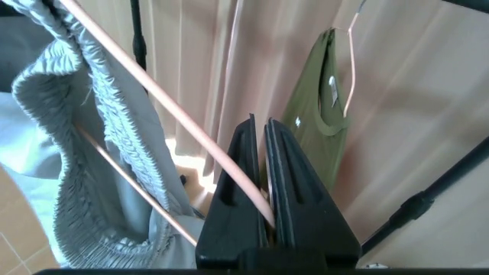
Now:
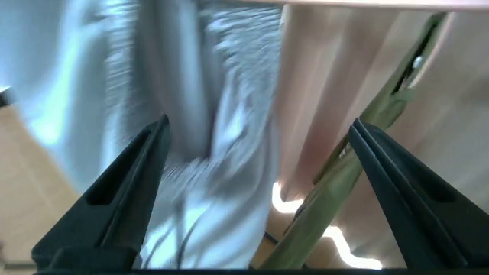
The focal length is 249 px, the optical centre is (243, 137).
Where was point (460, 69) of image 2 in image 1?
[379, 80]
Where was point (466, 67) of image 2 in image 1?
[383, 79]
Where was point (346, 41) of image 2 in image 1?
[289, 54]
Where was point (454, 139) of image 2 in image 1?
[381, 139]
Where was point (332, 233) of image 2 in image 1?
hidden
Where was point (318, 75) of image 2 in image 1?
[268, 84]
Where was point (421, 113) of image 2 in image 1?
[354, 117]
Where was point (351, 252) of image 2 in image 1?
hidden
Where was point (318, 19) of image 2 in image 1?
[263, 34]
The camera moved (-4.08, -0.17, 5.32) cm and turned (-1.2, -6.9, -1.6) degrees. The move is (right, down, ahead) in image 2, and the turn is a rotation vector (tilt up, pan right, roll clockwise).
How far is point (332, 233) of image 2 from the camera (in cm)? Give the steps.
Same point in image 1: hidden, so can't triangulate
Estimated depth ~ 107.3 cm
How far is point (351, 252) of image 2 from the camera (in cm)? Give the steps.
Same point in image 1: hidden, so can't triangulate
Estimated depth ~ 102.7 cm
